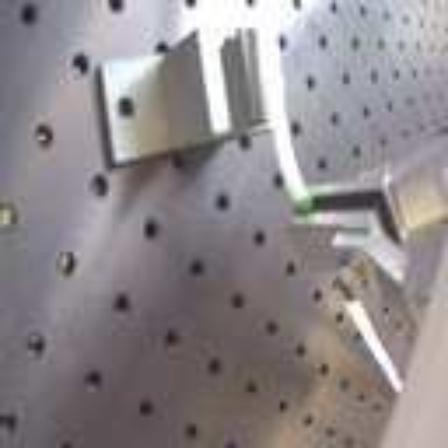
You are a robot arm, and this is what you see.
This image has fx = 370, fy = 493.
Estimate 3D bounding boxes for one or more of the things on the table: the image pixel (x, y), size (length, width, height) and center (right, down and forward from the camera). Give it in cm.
1. metal angle bracket: [208, 89], [5.3, 3.0, 2.9], [-1.5, -3.6, 13.3] cm

